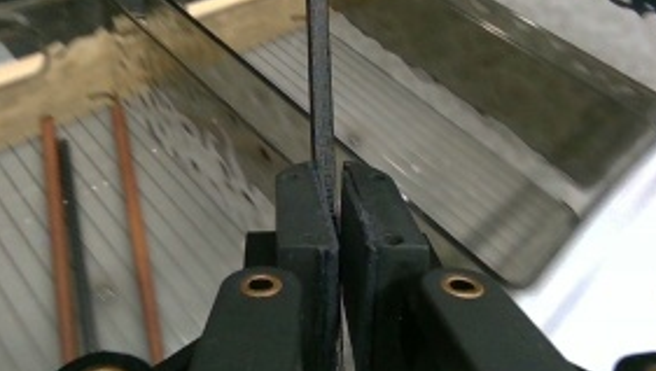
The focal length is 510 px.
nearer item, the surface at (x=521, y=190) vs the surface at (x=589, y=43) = the surface at (x=521, y=190)
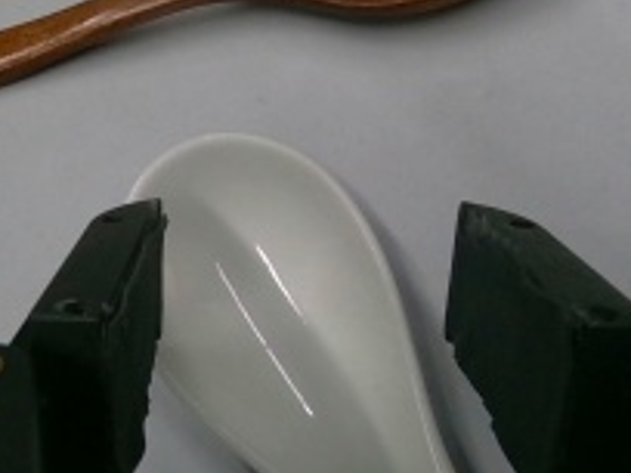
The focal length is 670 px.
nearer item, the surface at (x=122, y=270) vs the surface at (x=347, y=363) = the surface at (x=122, y=270)
